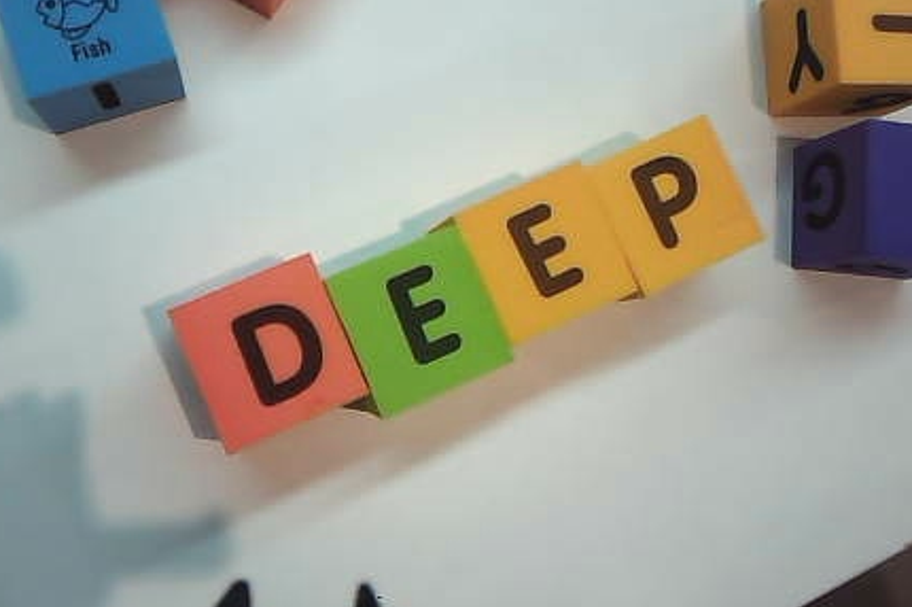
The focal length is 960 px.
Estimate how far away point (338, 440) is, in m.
0.360
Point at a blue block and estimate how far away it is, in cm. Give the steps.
Location: (77, 5)
Endpoints: (11, 49), (157, 4)
Size in the image = √((157 - 11)² + (49 - 4)²) = 153 px
Physical size ≈ 4.9 cm
Distance from the camera = focal length × physical size / size in the image = 960 × 4.9 / 153 = 30.7 cm
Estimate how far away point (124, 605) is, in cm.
34.3
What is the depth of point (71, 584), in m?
0.341
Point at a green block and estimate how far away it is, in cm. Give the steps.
Location: (416, 313)
Endpoints: (390, 252), (448, 389)
Size in the image = √((448 - 390)² + (389 - 252)²) = 149 px
Physical size ≈ 4.9 cm
Distance from the camera = focal length × physical size / size in the image = 960 × 4.9 / 149 = 31.6 cm
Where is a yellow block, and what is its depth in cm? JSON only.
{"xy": [860, 30], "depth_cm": 35.7}
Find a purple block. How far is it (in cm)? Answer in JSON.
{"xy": [893, 202], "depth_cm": 35.1}
